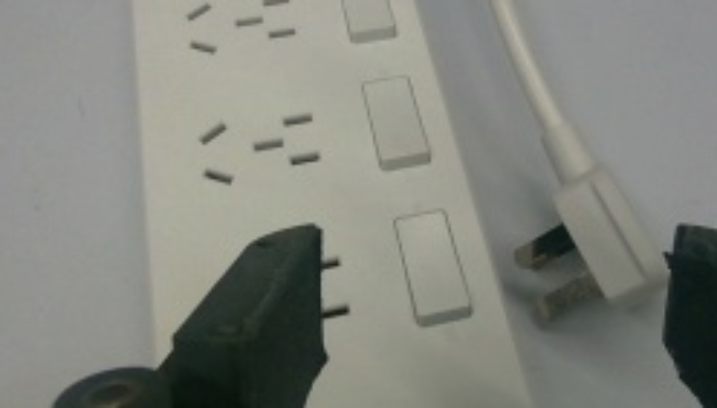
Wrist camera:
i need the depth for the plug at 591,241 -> 5.9 in
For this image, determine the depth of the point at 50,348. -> 7.1 in
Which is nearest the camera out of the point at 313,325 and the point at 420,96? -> the point at 313,325
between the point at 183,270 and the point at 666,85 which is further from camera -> the point at 666,85
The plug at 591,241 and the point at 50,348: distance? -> 5.8 in
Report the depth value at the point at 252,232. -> 6.5 in
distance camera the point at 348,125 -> 7.0 in
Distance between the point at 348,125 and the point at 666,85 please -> 4.5 in
